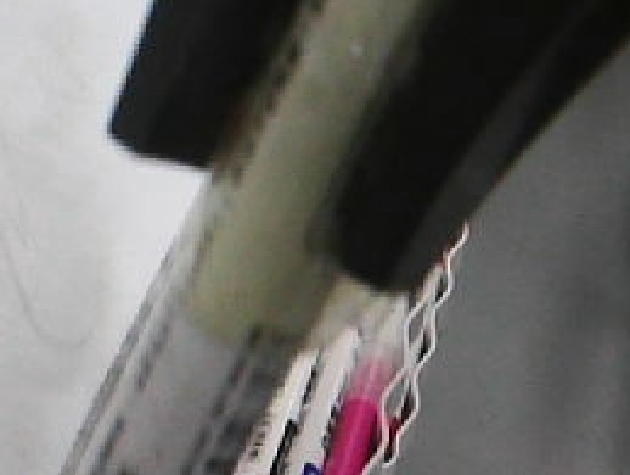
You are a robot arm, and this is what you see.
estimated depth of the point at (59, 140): 0.318 m
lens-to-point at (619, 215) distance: 1.651 m
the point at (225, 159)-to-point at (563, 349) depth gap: 1.371 m
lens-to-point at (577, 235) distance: 1.624 m
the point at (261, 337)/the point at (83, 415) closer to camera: the point at (261, 337)
